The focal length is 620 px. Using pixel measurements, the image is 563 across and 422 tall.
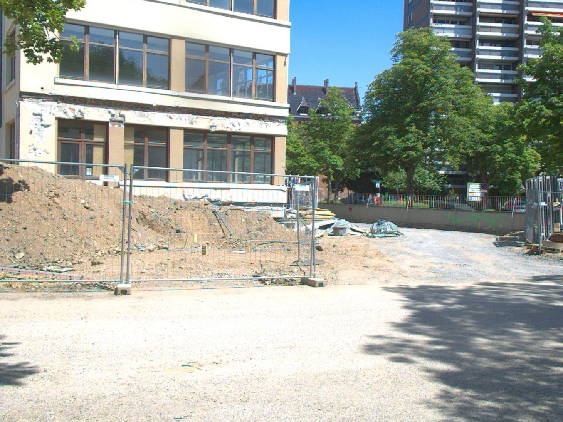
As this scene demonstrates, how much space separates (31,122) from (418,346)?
80.1 feet

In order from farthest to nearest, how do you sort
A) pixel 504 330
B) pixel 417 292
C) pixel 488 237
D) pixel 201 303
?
pixel 488 237 → pixel 417 292 → pixel 201 303 → pixel 504 330

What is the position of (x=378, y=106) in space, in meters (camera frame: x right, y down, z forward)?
(6.72, -6.92, 42.86)

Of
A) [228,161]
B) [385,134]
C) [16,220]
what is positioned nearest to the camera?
[16,220]

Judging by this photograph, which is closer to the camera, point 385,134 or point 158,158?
point 158,158

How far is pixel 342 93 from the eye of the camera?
52775 mm

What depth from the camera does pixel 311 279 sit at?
11.8m

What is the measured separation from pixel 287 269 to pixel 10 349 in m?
7.95

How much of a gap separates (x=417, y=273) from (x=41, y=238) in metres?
8.64

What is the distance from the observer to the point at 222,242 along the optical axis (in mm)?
19313

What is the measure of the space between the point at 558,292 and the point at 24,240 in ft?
36.9

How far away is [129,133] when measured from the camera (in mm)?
29879

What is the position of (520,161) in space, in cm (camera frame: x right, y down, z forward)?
(2195, -432, 5623)

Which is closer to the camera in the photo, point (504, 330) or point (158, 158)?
point (504, 330)

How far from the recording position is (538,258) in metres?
18.2

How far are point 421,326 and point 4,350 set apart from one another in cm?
486

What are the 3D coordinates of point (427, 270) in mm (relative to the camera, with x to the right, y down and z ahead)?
(3680, 1419, 15520)

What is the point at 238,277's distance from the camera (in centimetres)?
1254

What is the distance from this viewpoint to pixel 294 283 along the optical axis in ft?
38.6

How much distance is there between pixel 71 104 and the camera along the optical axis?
2833 centimetres

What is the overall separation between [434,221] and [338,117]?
18955 mm

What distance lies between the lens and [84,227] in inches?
619

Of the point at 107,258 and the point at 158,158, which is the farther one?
the point at 158,158
